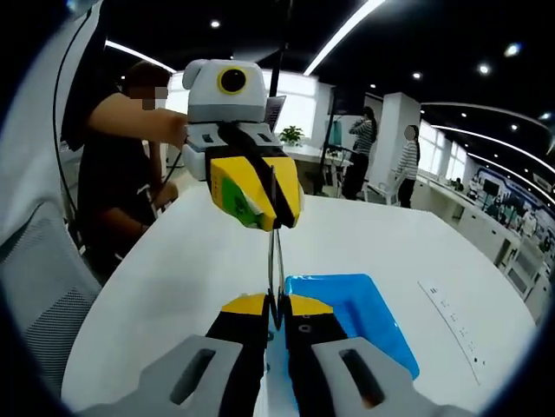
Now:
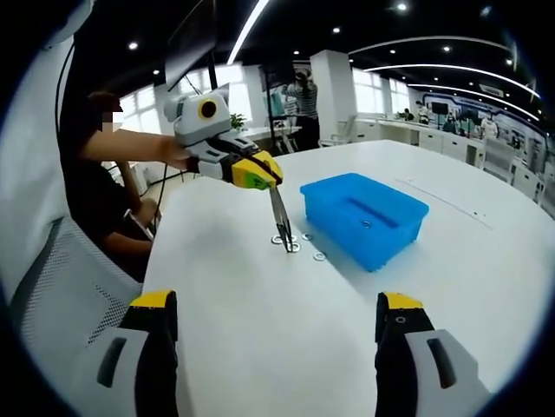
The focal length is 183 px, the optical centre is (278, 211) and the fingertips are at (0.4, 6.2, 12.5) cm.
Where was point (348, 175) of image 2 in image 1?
[358, 276]
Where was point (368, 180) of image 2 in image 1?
[376, 293]
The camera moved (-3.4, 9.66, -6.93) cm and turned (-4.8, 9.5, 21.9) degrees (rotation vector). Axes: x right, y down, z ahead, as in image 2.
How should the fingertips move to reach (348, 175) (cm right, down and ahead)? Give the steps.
In image 1: (358, 276)
Lens distortion: too large to triangulate
Estimated depth ≈ 31.6 cm
Right of the camera ≈ 12.8 cm
Down from the camera ≈ -6.6 cm
Offset = (right, down, depth) − fingertips = (12.8, -6.6, 31.6) − (0.4, 6.2, 12.5) = (12.4, -12.8, 19.1) cm
Between the fingers? no
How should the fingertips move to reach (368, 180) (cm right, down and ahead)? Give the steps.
In image 1: (376, 293)
Lens distortion: too large to triangulate
Estimated depth ≈ 28.8 cm
Right of the camera ≈ 15.5 cm
Down from the camera ≈ -5.5 cm
Offset = (right, down, depth) − fingertips = (15.5, -5.5, 28.8) − (0.4, 6.2, 12.5) = (15.1, -11.7, 16.3) cm
Between the fingers? no
